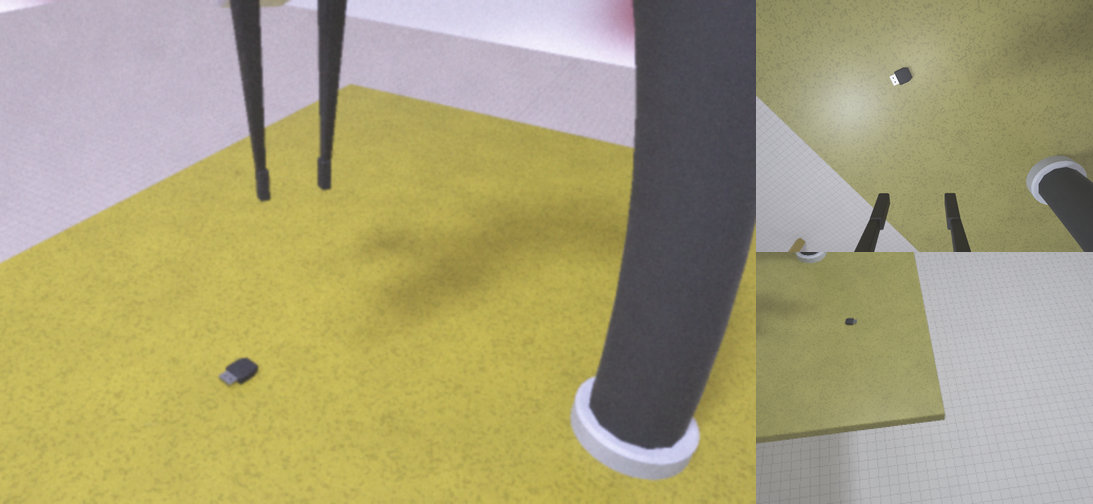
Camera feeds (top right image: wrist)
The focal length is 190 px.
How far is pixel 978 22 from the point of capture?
0.245m

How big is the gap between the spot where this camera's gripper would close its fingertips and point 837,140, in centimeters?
24.1

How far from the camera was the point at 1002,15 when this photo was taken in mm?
242

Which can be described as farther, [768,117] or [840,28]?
[768,117]

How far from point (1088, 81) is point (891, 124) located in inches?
11.71

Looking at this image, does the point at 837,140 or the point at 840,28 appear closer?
the point at 840,28

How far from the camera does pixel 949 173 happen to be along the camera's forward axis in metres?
0.328

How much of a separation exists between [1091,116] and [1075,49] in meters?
0.109

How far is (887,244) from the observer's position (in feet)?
5.124

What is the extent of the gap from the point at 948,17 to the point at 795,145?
136.7 centimetres

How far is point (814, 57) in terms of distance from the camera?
0.263m

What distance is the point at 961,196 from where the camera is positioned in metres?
0.345

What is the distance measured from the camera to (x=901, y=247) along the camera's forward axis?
1573 millimetres

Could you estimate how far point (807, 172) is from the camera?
131.8cm

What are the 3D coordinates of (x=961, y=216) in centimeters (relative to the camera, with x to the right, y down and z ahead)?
(7.3, 17.6, 36.2)

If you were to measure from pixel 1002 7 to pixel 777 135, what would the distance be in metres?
1.469

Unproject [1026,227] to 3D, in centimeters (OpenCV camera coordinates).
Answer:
(20.3, 20.2, 36.9)

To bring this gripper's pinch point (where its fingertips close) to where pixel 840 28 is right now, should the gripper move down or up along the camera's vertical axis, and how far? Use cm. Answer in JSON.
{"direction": "up", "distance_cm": 17.5}

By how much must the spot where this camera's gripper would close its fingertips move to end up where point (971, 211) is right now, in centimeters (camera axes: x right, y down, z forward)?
(9.4, 12.0, 24.4)

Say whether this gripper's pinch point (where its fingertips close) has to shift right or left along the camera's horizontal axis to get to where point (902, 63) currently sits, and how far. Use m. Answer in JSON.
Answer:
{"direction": "left", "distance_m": 0.027}

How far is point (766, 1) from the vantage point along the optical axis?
0.240 m

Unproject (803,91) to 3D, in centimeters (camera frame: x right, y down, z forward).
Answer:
(-18.2, -5.2, 28.0)

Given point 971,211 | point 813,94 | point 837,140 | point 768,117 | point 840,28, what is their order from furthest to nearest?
point 768,117, point 971,211, point 837,140, point 813,94, point 840,28

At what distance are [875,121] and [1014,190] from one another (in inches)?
10.80

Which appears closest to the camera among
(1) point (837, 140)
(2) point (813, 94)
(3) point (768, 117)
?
(2) point (813, 94)

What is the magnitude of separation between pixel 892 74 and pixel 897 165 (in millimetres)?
153
